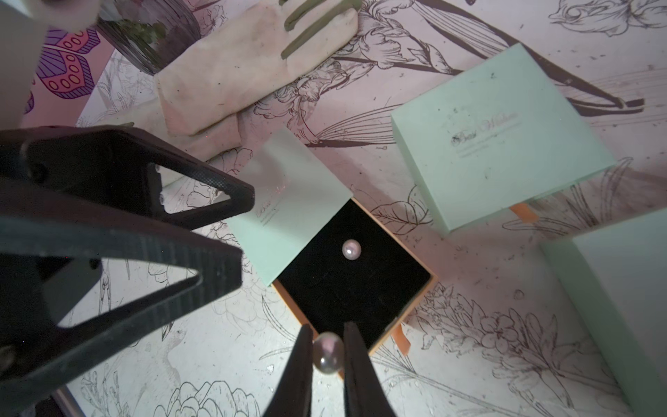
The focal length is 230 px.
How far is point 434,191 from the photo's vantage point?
0.152m

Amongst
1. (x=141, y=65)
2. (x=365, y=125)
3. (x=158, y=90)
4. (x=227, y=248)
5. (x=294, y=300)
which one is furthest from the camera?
(x=141, y=65)

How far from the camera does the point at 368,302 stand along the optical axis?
0.546 feet

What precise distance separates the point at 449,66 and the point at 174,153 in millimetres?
225

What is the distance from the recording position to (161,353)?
0.770 ft

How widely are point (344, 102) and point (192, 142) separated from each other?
7.14 inches

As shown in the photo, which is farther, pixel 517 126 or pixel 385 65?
pixel 385 65

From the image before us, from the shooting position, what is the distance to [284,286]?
18.4 cm

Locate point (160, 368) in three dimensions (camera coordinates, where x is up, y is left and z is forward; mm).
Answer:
(-151, 165, 231)

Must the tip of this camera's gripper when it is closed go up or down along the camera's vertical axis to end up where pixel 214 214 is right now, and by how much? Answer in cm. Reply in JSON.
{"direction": "up", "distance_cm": 4.5}

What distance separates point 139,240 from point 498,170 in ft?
0.587

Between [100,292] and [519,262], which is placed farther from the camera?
[100,292]

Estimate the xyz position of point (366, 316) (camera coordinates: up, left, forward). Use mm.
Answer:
(-73, -27, 165)

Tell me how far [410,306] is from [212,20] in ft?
1.351

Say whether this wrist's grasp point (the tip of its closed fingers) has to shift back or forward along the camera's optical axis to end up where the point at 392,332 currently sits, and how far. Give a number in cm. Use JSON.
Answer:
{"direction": "forward", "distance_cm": 6.0}

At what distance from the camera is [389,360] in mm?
170

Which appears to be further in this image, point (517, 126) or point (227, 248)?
point (517, 126)

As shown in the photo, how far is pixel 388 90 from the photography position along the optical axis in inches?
8.68

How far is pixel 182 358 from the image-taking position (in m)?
0.226

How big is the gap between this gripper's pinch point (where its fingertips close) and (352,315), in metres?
0.078

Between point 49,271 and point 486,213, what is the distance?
20.8cm

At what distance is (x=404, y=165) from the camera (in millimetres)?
199

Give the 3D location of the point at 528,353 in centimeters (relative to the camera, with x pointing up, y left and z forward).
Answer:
(-8.7, -12.6, 14.7)

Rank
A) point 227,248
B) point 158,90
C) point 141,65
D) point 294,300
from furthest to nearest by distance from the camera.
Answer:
point 141,65 > point 158,90 > point 294,300 > point 227,248

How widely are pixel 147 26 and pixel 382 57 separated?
28.7 cm

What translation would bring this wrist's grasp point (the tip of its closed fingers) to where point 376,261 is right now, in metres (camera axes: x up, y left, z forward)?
(0.012, -0.035, 0.075)

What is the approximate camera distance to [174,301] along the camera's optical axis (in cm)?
8.0
